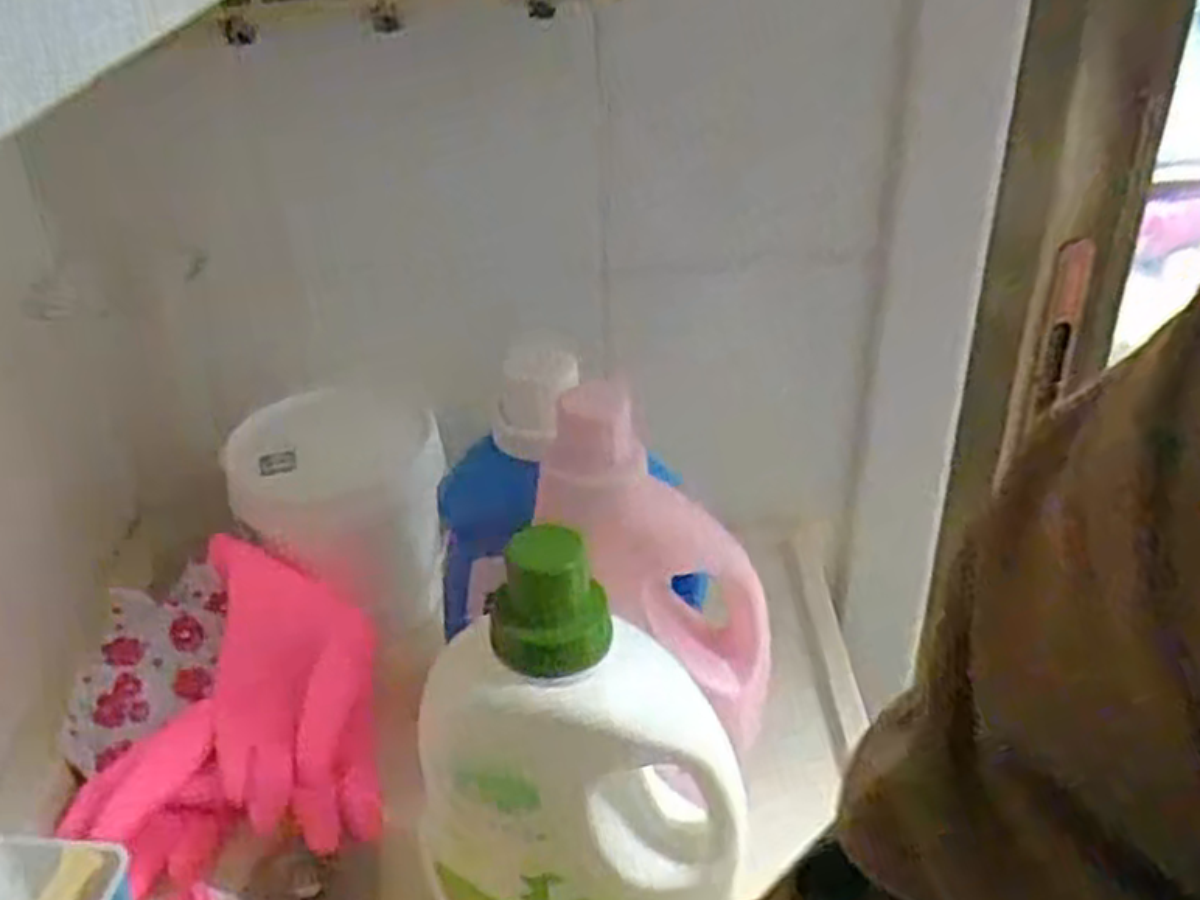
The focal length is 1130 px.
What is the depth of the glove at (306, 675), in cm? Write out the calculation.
Edge pixels: (298, 566), (310, 848)
True size ≈ 19.7 cm
Apparent size = √((310 - 298)² + (848 - 566)²) = 282 px
Distance = focal length × true size / apparent size = 1130 × 19.7 / 282 = 78.9 cm
